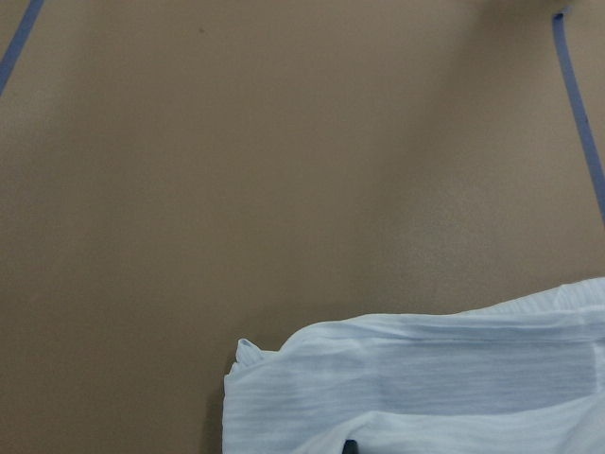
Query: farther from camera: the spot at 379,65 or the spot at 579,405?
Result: The spot at 379,65.
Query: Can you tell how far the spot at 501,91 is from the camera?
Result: 31.9 cm.
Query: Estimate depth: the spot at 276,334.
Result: 23.0 cm.
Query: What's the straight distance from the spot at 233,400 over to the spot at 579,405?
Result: 17.5 cm.
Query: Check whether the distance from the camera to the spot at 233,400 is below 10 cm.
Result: No.
